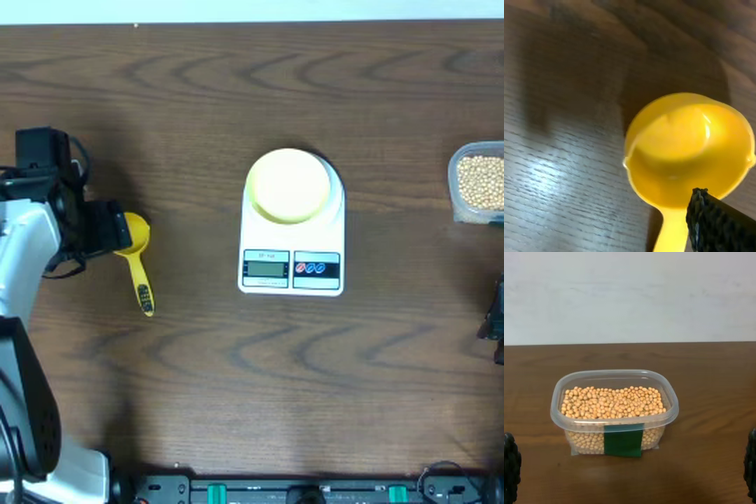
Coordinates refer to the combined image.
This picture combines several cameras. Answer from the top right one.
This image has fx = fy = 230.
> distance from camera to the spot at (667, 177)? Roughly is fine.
0.15 meters.
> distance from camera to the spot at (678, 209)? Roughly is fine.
0.13 meters.
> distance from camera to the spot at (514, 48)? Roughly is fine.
0.12 meters.
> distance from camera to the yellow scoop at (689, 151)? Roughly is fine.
0.15 meters.
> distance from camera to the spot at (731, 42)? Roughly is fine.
0.14 meters.
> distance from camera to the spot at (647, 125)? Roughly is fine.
0.11 meters.
